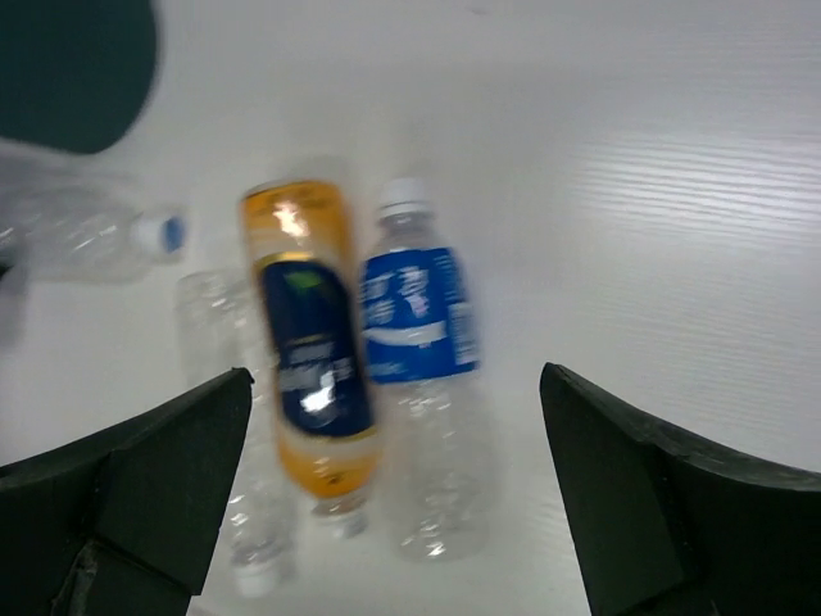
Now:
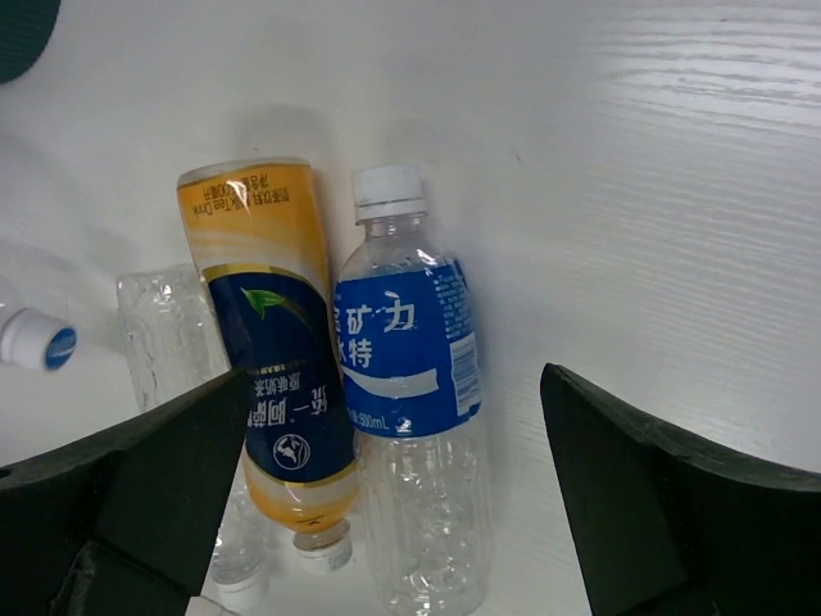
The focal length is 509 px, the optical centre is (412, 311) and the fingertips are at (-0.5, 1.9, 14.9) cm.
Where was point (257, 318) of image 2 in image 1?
[297, 297]
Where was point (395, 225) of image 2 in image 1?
[409, 220]
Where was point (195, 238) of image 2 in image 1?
[254, 235]
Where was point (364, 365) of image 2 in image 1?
[384, 321]
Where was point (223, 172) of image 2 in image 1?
[280, 185]
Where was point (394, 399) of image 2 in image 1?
[407, 346]
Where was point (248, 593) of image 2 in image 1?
[267, 576]
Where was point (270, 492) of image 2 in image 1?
[299, 450]
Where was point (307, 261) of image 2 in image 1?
[337, 257]
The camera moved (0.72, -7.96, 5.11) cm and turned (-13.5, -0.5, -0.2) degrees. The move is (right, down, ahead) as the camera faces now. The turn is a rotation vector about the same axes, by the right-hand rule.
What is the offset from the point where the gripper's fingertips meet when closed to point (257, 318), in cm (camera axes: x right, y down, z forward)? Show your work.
Same point in image 1: (297, 297)
Lens distortion: small
With the camera's turn undone = (297, 297) rotated by (13.5, 0.5, 0.2) degrees = (298, 174)
Shift in y = 174 - 318 = -144 px
Pixels from centre = 174 - 311 = -137 px
Depth = (focal length * move down - pixels from centre * move ahead) / shift = (509 * (-7.96) - (-137) * 5.11) / (-144) = (-4051.64 - (-700.07)) / (-144) = -3351.57 / (-144) = 23.3 cm
Right of the camera = (x - centre x) * depth / focal length = (257 - 412) * 23.3 / 509 = -7.1 cm
Down from the camera = (y - centre y) * depth / focal length = (318 - 311) * 23.3 / 509 = 0.3 cm
Offset = (right, down, depth) - fingertips = (-7.1, 0.3, 23.3) - (-0.5, 1.9, 14.9) = (-6.6, -1.6, 8.4) cm
Between the fingers? no
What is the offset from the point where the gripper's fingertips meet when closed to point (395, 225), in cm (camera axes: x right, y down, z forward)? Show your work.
Same point in image 1: (409, 220)
Lens distortion: small
With the camera's turn undone = (409, 220) rotated by (13.5, 0.5, 0.2) degrees = (414, 88)
Shift in y = 88 - 225 = -137 px
Pixels from centre = 88 - 311 = -223 px
Depth = (focal length * move down - pixels from centre * move ahead) / shift = (509 * (-7.96) - (-223) * 5.11) / (-137) = (-4051.64 - (-1139.53)) / (-137) = -2912.11 / (-137) = 21.3 cm
Right of the camera = (x - centre x) * depth / focal length = (395 - 412) * 21.3 / 509 = -0.7 cm
Down from the camera = (y - centre y) * depth / focal length = (225 - 311) * 21.3 / 509 = -3.6 cm
Offset = (right, down, depth) - fingertips = (-0.7, -3.6, 21.3) - (-0.5, 1.9, 14.9) = (-0.2, -5.5, 6.4) cm
Between the fingers? no
